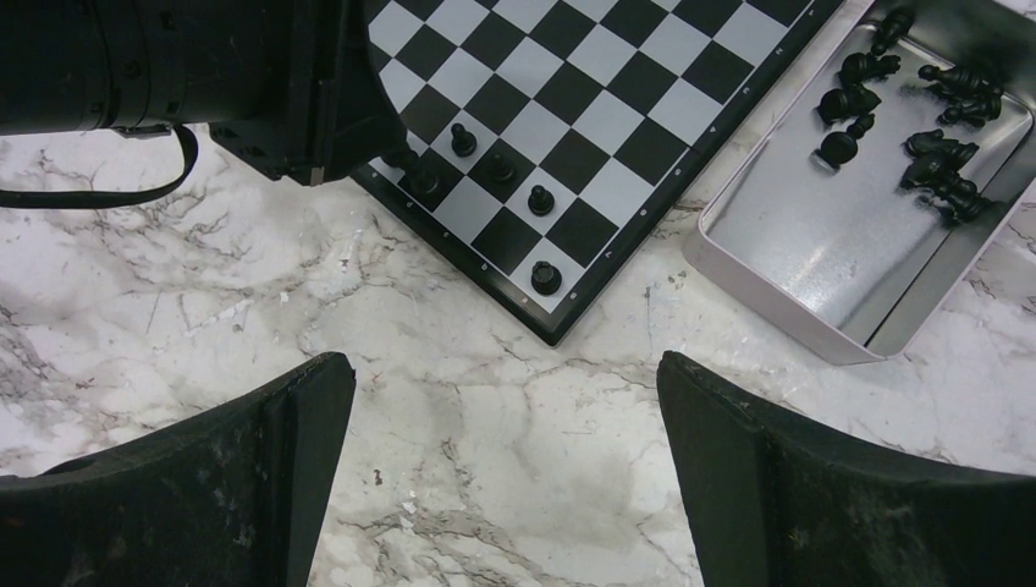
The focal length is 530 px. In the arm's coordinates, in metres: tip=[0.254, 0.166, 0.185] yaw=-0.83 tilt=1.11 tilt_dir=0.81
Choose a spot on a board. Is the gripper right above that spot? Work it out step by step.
Board: pixel (602, 91)
Spot straight below the gripper: (553, 394)
Offset right in the picture ≈ 0.037 m
Offset up in the picture ≈ 0.181 m
Picture right, in the arm's axes = (cos(yaw), sin(yaw)) = (cos(-0.83), sin(-0.83)) = (0.675, -0.738)
Picture up, in the arm's axes = (-sin(yaw), cos(yaw)) = (0.738, 0.675)
Move = offset right × picture right + offset up × picture up = 0.037 × (0.675, -0.738) + 0.181 × (0.738, 0.675) = (0.159, 0.095) m
Goal = tip + move = (0.254, 0.166) + (0.159, 0.095) = (0.413, 0.261) m
Length of the move = √(0.159² + 0.095²) = 0.185 m
Lined up (within 0.02 m)? 0.185 ≥ 0.02, so no
